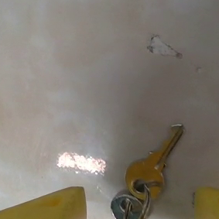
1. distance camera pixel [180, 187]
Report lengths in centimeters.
About 10.5 centimeters from the camera.
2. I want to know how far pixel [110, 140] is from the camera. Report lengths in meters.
Estimated at 0.110 meters.
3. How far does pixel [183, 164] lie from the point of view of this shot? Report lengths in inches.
It's roughly 4.0 inches from the lens.
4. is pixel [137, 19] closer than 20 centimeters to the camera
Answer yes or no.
yes
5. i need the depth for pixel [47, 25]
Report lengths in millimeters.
I'd say 109 millimeters.
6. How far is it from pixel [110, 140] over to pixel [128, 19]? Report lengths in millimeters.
It comes to 42 millimeters.
